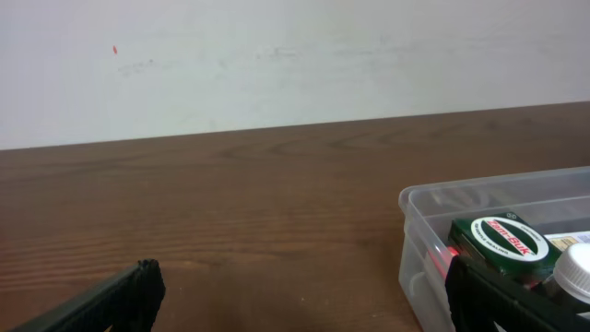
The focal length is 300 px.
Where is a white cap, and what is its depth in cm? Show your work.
Pixel: (572, 264)
Endpoints: (572, 245), (572, 295)
Size in pixels = 295 - 245 = 50 px
Actual size: about 2.7 cm
Depth = focal length * actual size / size in pixels = 300 * 2.7 / 50 = 16.2 cm
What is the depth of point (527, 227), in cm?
25.4
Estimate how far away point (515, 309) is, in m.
0.07
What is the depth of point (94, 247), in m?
0.34
